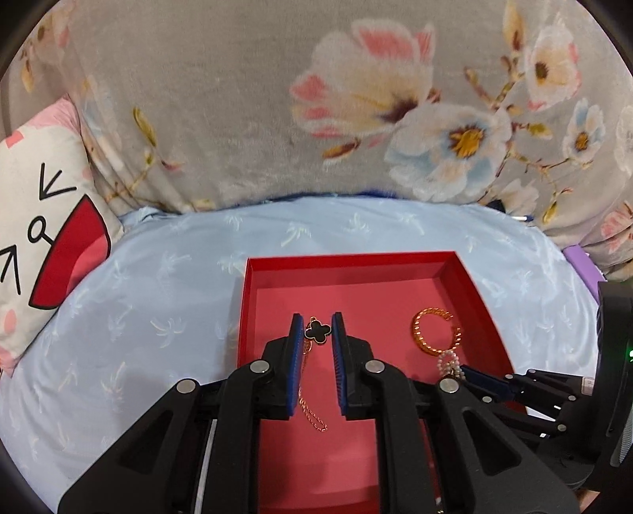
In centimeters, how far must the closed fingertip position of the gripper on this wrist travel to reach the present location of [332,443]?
12.7

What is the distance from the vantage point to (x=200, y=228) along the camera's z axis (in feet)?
1.09

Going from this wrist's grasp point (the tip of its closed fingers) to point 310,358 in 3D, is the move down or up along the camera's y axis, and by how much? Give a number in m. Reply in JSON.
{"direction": "down", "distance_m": 0.062}

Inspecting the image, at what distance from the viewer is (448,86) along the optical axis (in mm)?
224

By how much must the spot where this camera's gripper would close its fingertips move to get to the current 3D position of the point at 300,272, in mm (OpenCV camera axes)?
(-18, -18, 128)

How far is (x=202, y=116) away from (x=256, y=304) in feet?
0.83

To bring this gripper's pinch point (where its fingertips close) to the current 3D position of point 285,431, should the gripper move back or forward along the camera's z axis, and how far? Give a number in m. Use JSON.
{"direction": "forward", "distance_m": 0.035}

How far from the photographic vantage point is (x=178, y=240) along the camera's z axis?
0.31m

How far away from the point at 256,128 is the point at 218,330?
25.5 cm

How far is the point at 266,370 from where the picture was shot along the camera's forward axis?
0.242 ft

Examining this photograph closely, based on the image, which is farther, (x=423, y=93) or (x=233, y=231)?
(x=233, y=231)

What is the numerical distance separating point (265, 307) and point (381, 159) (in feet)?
0.87

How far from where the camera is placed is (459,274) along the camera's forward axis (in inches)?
9.93

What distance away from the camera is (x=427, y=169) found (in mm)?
345

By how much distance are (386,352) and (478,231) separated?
0.867ft

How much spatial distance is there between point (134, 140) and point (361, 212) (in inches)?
14.67

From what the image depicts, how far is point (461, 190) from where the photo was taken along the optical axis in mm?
379

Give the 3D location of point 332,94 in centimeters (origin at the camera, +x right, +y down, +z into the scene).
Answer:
(1.9, -19.9, 25.1)

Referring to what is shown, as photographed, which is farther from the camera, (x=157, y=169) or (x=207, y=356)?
(x=157, y=169)

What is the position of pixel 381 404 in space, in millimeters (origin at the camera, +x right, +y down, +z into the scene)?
(19, 43, 60)

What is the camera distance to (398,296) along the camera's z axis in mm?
273

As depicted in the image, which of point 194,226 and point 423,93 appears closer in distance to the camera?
point 423,93

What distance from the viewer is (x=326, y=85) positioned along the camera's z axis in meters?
0.24

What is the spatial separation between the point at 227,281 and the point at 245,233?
0.08m

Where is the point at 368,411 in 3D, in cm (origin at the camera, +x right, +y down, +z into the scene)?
(1.6, 4.9, 6.4)
